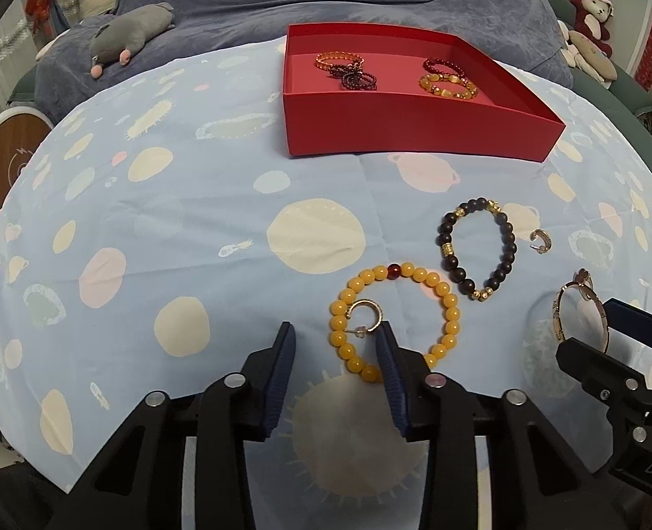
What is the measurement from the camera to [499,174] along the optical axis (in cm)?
17.8

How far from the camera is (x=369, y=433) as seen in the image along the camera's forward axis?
0.104 meters

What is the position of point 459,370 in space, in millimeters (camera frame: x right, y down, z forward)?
(64, 52, 116)

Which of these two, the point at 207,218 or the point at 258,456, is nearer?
the point at 258,456

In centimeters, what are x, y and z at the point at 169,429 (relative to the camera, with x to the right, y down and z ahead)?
(-4.5, 4.7, 5.9)

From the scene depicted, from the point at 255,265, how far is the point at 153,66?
3.031 ft

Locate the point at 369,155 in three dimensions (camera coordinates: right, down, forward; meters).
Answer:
(0.031, -0.078, 0.183)

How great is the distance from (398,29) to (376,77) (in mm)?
113

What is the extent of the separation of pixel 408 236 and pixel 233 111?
197 millimetres

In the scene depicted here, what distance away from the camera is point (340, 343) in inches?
4.82

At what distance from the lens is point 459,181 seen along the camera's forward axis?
0.172m

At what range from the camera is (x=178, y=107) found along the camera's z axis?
0.233 m

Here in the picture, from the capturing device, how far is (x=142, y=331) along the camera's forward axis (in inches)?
4.92

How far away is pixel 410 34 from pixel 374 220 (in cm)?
32.0

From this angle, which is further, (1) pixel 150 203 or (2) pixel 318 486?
(1) pixel 150 203

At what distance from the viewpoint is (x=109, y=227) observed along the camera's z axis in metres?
0.158

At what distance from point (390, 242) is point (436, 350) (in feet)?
0.208

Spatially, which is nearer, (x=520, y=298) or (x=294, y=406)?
(x=294, y=406)

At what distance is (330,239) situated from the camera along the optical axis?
15.1 cm

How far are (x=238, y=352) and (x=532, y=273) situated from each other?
0.579 ft

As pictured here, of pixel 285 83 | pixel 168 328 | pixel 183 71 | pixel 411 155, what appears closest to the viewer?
pixel 168 328

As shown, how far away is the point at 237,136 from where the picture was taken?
0.649 ft

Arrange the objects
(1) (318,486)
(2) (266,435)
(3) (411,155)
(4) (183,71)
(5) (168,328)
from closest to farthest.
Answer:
1. (2) (266,435)
2. (1) (318,486)
3. (5) (168,328)
4. (3) (411,155)
5. (4) (183,71)
